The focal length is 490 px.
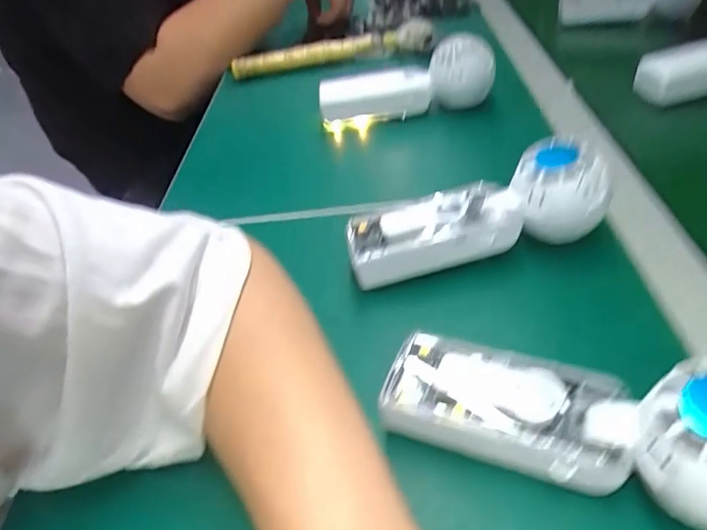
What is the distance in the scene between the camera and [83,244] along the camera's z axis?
0.676 feet

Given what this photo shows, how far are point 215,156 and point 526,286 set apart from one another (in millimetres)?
510

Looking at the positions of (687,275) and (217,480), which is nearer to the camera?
(217,480)

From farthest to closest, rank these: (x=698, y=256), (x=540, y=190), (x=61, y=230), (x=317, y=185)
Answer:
(x=698, y=256) → (x=317, y=185) → (x=540, y=190) → (x=61, y=230)

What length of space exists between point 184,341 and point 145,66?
0.59 meters

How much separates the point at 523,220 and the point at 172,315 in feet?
0.69

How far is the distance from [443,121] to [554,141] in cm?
20.2

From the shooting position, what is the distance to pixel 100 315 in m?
0.20

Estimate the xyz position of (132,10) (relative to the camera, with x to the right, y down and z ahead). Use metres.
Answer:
(-0.258, -0.299, 0.604)

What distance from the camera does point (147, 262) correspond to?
214mm

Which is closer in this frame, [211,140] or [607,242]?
[607,242]

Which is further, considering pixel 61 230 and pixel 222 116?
pixel 222 116

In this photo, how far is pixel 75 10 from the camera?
0.63m

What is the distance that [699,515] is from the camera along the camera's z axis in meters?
0.17

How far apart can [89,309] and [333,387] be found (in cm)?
10.4

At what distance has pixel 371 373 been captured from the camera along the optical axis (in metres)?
0.35

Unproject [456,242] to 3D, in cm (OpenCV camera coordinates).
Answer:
(6.4, -1.4, 30.2)

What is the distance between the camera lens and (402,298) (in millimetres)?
326

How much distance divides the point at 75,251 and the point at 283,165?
457 millimetres

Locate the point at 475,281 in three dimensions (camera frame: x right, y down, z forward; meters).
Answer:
(0.082, 0.011, 0.326)

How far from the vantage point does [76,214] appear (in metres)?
0.22

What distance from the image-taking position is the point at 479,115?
19.71 inches

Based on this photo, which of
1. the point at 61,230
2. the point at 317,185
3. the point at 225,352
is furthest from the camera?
the point at 317,185
